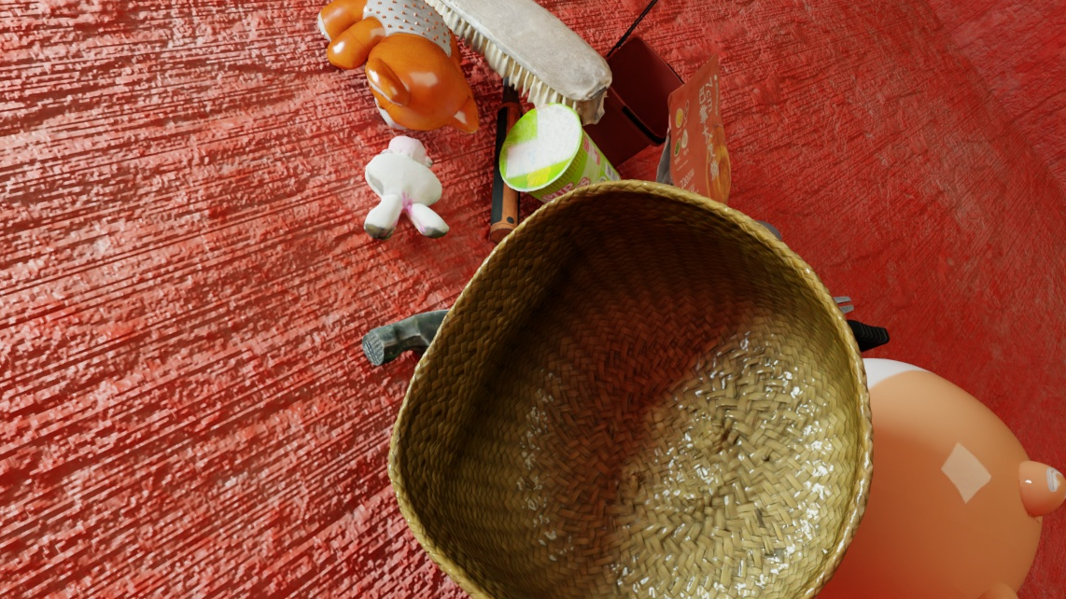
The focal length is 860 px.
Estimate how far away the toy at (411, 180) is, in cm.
80.2
